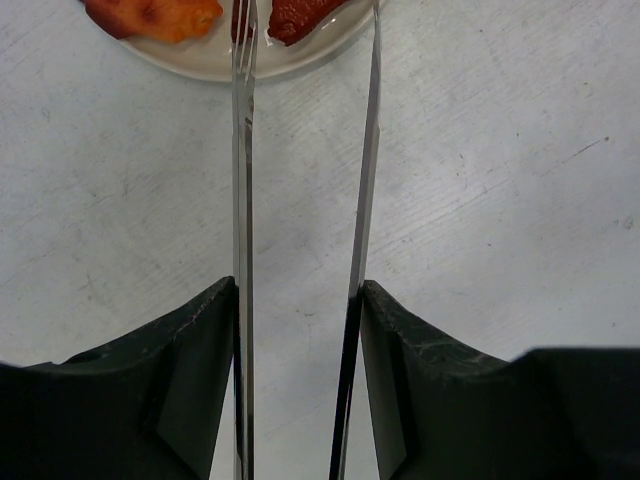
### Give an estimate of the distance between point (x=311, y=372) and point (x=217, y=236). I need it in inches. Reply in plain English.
The real-world distance between point (x=311, y=372) and point (x=217, y=236) is approximately 4.5 inches.

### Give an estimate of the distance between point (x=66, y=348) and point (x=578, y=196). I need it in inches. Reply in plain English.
The real-world distance between point (x=66, y=348) and point (x=578, y=196) is approximately 13.9 inches.

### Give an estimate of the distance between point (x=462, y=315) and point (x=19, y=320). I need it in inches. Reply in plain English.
The real-world distance between point (x=462, y=315) and point (x=19, y=320) is approximately 11.9 inches.

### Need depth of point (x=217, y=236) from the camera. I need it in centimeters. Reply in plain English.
From the viewpoint of this photo, point (x=217, y=236) is 25.1 centimeters away.

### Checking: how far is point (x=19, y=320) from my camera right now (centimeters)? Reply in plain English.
Point (x=19, y=320) appears at a camera distance of 26.9 centimeters.

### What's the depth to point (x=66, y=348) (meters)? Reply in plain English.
Point (x=66, y=348) has a depth from the camera of 0.273 meters.

